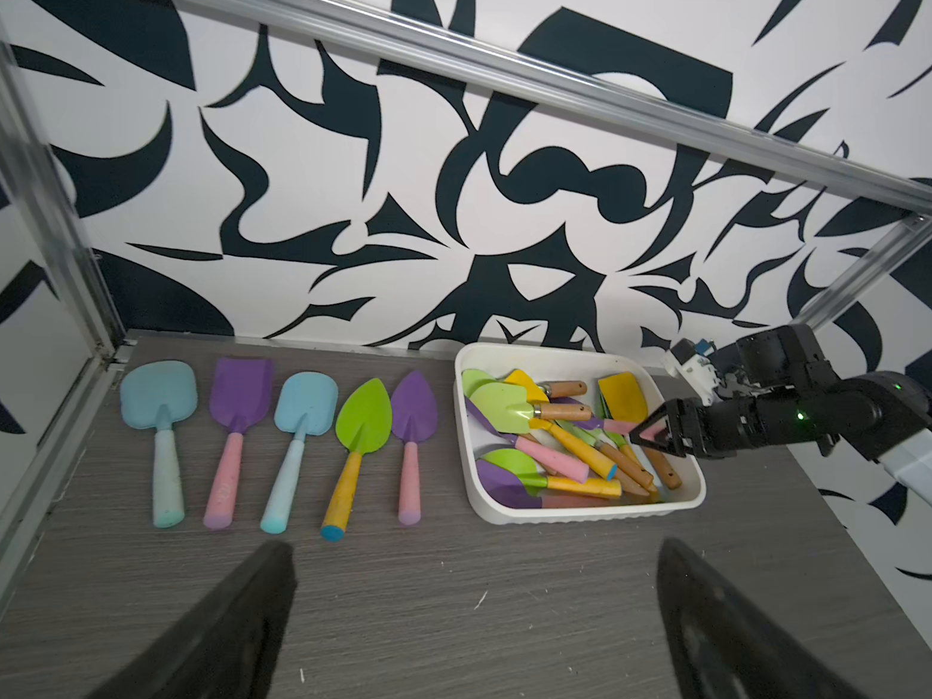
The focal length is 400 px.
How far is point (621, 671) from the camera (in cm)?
44.7
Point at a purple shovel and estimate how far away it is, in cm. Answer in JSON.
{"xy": [412, 400], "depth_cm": 59.1}
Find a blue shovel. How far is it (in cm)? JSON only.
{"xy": [308, 398], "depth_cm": 53.3}
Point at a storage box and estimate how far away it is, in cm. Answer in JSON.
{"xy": [551, 365], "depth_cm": 66.7}
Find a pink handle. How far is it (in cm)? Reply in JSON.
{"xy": [221, 502], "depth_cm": 41.2}
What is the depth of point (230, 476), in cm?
43.7
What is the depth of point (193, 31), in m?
0.37
